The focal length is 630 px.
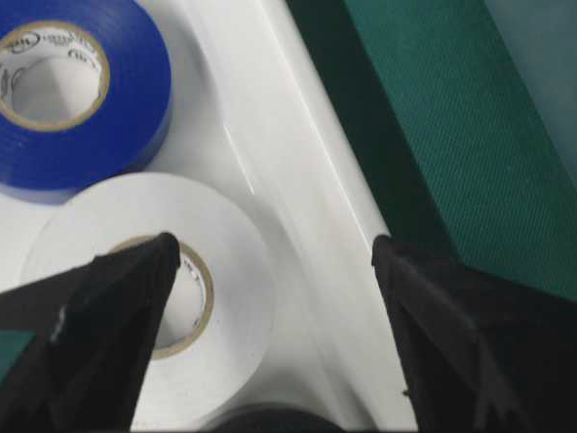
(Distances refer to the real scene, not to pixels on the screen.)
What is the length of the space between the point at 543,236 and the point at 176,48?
150 millimetres

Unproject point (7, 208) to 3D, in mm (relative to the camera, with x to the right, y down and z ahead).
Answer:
(-92, -3, 208)

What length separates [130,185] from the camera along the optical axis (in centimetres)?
19.4

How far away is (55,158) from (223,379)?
8.6cm

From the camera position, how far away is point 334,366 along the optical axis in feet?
0.68

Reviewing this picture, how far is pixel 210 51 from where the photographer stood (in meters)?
0.22

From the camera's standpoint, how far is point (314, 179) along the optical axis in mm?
190

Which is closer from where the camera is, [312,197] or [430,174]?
[312,197]

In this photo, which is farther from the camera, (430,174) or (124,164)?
(430,174)

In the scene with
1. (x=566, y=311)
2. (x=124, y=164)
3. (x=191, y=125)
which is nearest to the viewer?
(x=566, y=311)

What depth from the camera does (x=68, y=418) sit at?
0.369 ft

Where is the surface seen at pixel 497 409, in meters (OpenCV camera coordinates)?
(0.029, 0.027, 0.089)

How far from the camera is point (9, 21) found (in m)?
0.20

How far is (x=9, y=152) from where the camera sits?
19.3cm

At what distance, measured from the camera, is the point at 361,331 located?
191 mm

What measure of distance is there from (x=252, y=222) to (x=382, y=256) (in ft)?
0.19

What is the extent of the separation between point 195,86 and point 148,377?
102 mm
